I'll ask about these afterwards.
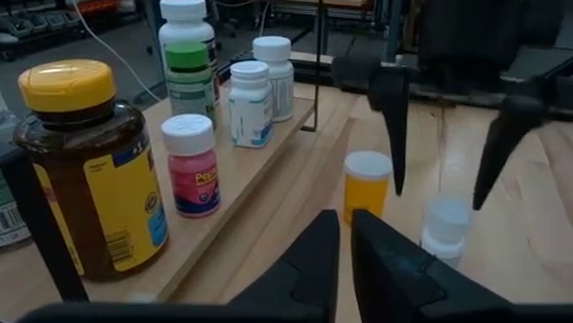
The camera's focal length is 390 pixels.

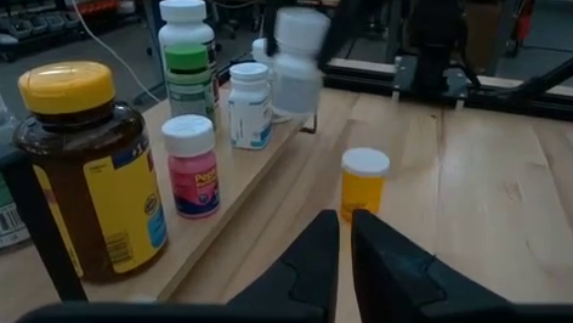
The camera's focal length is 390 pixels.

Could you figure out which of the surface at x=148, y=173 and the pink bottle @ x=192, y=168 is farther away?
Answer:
The pink bottle @ x=192, y=168.
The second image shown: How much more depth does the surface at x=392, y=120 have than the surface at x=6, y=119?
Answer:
0.32 m.
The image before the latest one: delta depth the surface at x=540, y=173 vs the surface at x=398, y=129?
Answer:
0.19 m.
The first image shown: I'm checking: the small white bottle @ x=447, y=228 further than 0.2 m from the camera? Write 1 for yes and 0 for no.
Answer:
1
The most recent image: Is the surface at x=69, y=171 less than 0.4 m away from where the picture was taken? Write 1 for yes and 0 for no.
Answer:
1
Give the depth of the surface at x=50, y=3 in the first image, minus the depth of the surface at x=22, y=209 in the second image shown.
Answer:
3.51 m.
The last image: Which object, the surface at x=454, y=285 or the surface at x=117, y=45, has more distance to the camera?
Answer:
The surface at x=117, y=45.
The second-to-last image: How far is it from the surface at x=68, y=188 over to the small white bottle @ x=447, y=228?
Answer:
0.26 m.
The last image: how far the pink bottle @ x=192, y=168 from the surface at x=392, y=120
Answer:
0.39 m.
